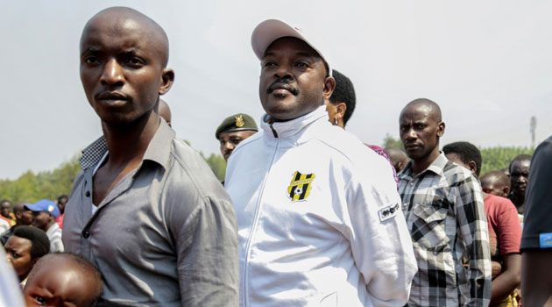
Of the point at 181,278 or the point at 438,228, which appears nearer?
the point at 181,278

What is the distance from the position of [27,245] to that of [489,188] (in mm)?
5239

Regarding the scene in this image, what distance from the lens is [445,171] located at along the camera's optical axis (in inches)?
181

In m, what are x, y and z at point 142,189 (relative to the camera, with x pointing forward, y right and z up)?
(1.85, -0.42, -0.11)

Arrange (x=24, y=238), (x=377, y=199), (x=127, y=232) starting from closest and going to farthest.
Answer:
(x=127, y=232)
(x=377, y=199)
(x=24, y=238)

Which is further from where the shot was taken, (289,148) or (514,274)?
(514,274)

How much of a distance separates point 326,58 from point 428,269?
193 centimetres

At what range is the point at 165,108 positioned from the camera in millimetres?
4746

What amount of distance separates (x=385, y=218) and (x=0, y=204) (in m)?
19.8

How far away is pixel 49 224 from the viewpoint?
11.6 m

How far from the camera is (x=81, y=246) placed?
190cm

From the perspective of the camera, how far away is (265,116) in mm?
3186

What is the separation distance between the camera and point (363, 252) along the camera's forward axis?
2.80 metres

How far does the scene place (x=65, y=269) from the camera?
1.80 m

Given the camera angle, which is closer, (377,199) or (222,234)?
(222,234)

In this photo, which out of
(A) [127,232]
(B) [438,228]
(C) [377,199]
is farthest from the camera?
(B) [438,228]

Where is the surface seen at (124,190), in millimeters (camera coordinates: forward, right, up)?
(1854, -475, -117)

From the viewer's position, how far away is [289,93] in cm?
301

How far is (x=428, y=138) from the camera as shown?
194 inches

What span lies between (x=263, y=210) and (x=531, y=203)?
1.25m

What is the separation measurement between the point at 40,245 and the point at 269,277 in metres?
4.14

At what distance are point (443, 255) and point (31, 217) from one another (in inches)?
385

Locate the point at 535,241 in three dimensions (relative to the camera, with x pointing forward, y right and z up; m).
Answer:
(1.94, 0.85, -0.29)
